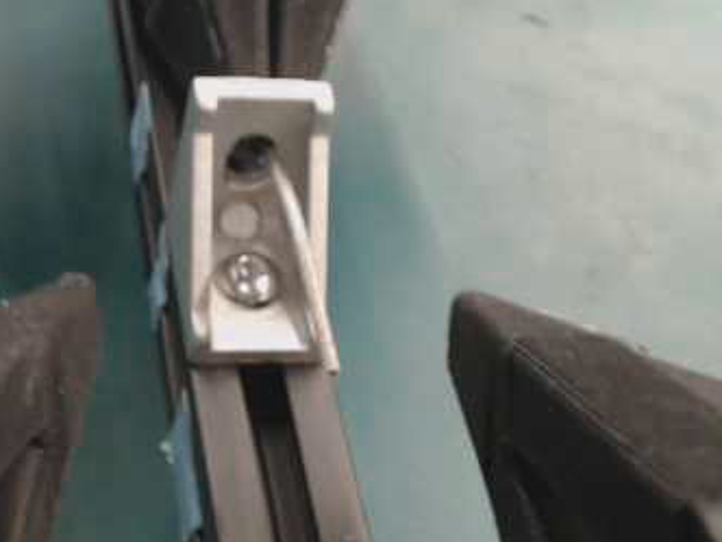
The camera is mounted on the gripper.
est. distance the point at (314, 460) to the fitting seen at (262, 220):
4 cm
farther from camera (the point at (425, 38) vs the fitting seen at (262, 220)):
the point at (425, 38)
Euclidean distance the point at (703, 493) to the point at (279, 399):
10 cm
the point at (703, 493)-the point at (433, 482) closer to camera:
the point at (703, 493)
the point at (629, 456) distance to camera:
11 cm
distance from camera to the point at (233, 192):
20 cm
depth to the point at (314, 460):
18 cm
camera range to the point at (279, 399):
19 cm
